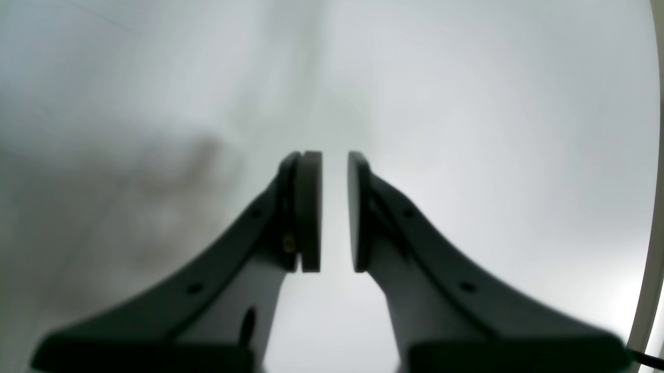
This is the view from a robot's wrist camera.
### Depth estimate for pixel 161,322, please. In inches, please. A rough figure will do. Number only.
2

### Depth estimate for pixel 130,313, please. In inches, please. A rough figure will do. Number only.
2

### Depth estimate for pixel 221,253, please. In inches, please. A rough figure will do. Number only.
3

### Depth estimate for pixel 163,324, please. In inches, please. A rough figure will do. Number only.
2

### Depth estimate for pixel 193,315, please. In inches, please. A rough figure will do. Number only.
2

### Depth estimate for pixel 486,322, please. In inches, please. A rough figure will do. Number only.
2

